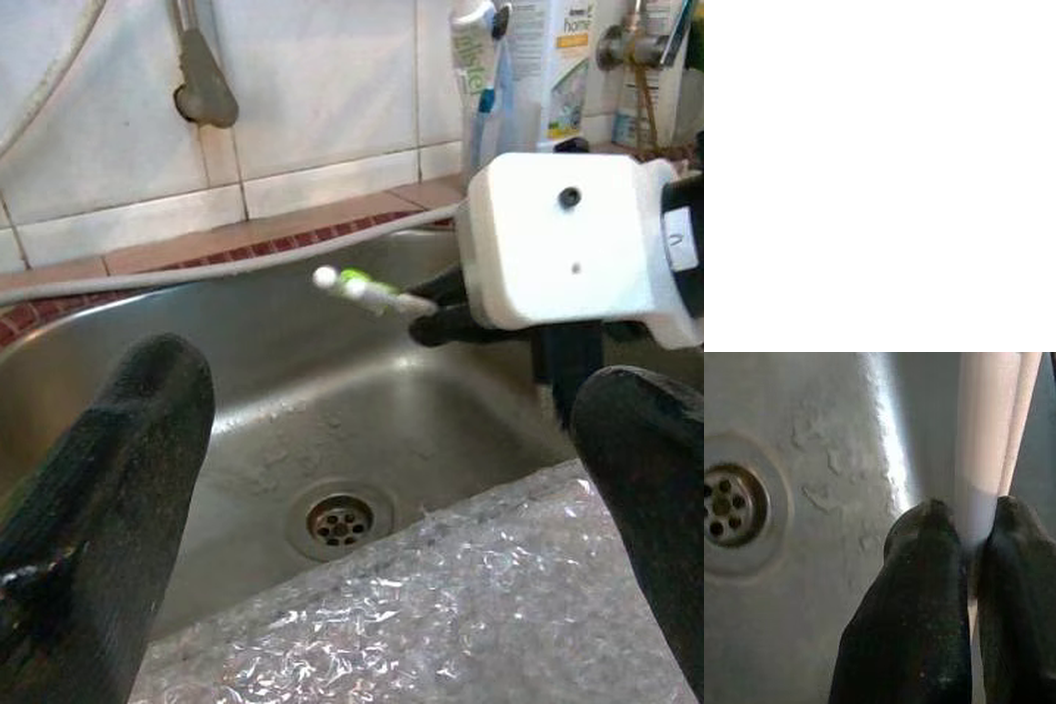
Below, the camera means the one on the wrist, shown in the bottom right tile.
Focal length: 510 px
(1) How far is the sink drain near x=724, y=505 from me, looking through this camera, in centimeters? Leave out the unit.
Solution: 30.7
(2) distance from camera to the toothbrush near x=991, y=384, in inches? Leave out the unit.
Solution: 2.8
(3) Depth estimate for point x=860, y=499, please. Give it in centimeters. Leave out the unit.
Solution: 38.4
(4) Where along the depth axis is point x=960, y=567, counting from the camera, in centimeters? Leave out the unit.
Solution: 7.6
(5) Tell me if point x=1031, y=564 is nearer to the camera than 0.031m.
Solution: no
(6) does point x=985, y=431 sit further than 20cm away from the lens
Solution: no
